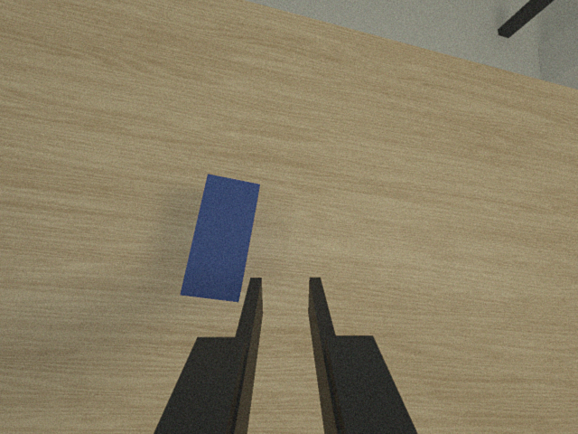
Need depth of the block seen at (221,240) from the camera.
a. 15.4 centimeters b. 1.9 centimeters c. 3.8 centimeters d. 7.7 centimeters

a

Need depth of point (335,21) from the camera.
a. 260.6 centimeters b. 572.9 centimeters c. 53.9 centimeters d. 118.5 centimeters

d

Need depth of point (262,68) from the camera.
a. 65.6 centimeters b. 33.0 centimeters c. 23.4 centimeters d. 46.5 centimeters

c

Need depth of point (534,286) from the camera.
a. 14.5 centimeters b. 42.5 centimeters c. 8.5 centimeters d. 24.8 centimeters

d

